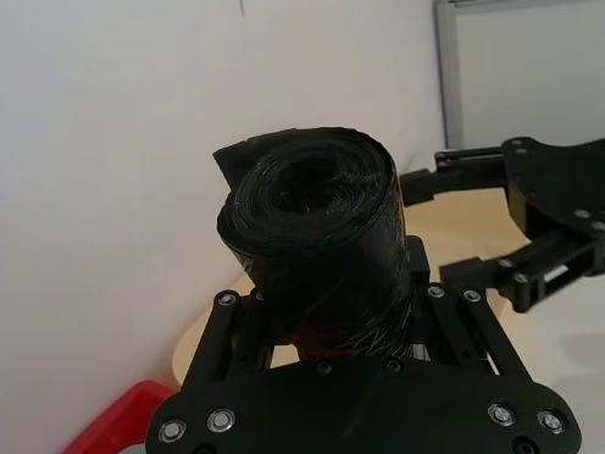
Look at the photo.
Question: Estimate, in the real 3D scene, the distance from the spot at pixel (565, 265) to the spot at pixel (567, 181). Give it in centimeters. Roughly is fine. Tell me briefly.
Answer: Estimated: 4 cm.

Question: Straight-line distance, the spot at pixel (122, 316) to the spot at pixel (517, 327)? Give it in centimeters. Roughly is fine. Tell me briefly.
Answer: approx 41 cm

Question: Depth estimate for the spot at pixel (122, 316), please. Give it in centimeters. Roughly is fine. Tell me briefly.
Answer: Approximately 41 cm.

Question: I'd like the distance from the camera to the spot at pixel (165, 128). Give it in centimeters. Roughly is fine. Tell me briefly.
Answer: Roughly 41 cm from the viewpoint.

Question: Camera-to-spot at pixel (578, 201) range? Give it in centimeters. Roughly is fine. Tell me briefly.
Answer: The depth is 21 cm.

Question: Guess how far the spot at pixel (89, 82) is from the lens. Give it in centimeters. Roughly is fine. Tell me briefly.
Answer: The camera is 35 cm from the spot at pixel (89, 82).

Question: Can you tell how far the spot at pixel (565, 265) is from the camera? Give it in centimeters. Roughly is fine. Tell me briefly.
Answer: 20 cm from the camera.

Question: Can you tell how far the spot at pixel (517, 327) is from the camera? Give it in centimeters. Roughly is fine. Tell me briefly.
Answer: Maybe 52 cm.

